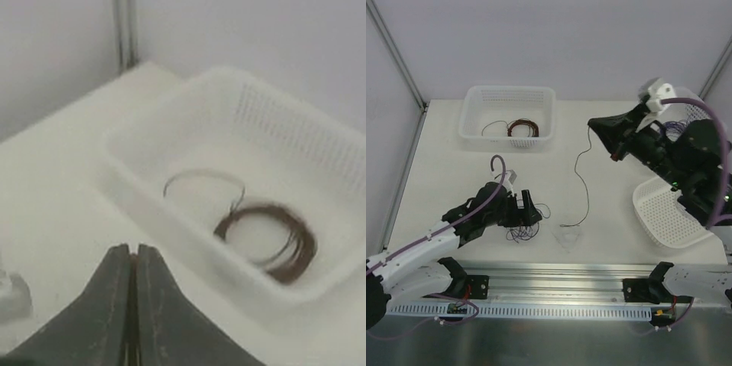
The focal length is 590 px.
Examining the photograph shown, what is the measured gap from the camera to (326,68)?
0.797 m

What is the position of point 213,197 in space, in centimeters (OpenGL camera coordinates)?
(4.1, -2.0, -82.3)

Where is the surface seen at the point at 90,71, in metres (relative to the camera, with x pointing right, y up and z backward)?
(-0.168, 0.200, -1.057)

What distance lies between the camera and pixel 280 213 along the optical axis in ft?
2.586

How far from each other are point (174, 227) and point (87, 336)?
2.214 feet

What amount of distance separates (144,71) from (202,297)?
0.479m

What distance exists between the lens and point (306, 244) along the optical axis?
75.5cm

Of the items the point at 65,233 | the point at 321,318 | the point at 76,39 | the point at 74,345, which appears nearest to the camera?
the point at 74,345

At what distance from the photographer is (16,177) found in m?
0.853

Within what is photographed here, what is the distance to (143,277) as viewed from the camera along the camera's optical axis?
11.9 centimetres

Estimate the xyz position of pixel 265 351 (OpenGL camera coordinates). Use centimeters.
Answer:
(9.2, -18.9, -66.6)

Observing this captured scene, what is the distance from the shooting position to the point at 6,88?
0.937 metres

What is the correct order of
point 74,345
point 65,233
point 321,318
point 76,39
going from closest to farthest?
point 74,345, point 321,318, point 65,233, point 76,39

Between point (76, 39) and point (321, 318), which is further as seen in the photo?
point (76, 39)

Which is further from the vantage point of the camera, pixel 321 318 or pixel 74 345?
pixel 321 318

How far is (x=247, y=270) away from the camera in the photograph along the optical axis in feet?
2.030

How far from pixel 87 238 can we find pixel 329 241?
12.36 inches

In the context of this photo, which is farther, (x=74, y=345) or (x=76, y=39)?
(x=76, y=39)

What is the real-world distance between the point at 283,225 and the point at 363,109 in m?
0.183

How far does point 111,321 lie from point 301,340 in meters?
0.621

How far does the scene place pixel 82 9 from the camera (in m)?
0.972

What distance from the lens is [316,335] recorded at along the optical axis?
68.2 centimetres

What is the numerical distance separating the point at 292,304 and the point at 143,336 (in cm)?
53.3
